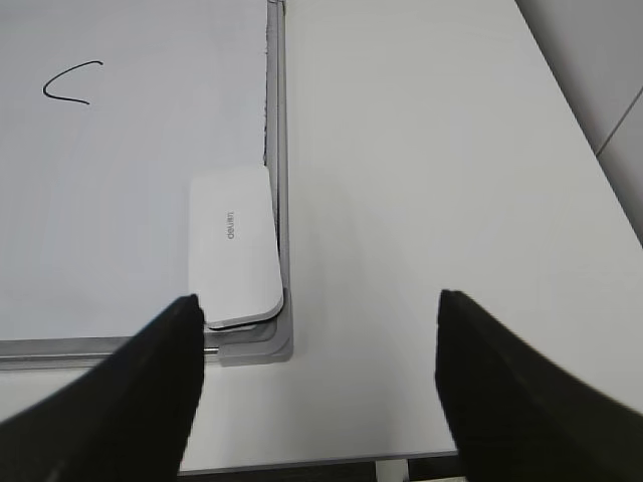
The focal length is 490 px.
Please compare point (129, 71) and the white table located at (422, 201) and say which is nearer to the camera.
the white table located at (422, 201)

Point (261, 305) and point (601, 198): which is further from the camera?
point (601, 198)

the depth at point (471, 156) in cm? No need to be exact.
44 centimeters

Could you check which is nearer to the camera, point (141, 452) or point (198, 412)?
point (141, 452)

